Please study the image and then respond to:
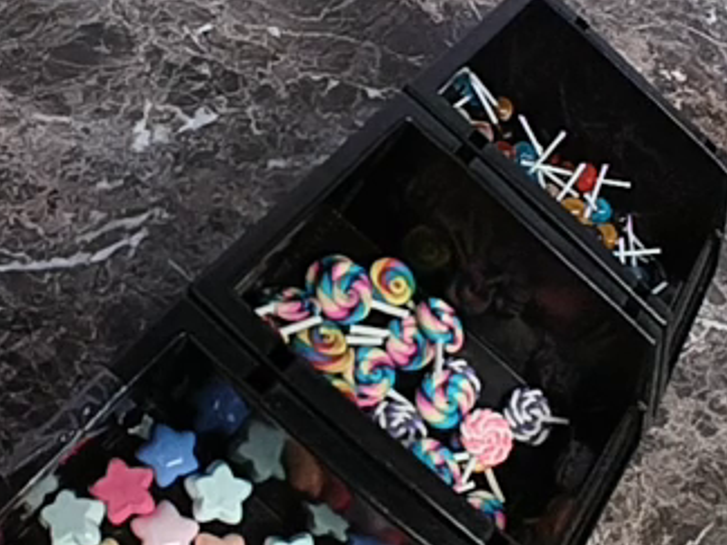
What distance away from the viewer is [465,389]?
0.323m

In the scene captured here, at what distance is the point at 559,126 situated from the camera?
1.286ft

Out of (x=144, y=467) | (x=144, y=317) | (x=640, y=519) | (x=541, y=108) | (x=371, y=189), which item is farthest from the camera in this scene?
(x=541, y=108)

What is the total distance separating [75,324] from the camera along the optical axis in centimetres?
28.6

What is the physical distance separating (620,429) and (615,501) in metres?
0.058

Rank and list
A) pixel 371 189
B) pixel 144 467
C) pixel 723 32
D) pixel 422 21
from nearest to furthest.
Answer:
pixel 144 467
pixel 371 189
pixel 422 21
pixel 723 32

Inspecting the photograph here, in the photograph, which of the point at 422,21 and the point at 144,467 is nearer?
the point at 144,467

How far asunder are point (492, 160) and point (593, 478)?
133 mm

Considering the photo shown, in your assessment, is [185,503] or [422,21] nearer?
[185,503]

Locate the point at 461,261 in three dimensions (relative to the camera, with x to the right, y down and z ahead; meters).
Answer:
(0.041, -0.005, 0.322)

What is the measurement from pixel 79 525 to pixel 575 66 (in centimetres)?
30.2

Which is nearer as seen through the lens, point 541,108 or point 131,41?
point 131,41

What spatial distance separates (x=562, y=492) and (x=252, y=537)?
13.0 centimetres

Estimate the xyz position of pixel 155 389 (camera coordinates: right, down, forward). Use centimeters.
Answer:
(-6.8, 3.9, 24.6)

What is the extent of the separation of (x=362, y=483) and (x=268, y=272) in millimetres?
94

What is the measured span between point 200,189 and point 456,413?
14.6 cm

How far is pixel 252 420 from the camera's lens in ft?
0.772

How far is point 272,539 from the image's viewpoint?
270 millimetres

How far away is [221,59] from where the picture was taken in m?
0.362

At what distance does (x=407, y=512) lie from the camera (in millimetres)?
223

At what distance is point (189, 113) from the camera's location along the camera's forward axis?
1.128ft

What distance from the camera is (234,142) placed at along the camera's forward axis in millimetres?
347

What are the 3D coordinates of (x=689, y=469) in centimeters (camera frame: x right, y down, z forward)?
(16.9, 10.4, 36.8)
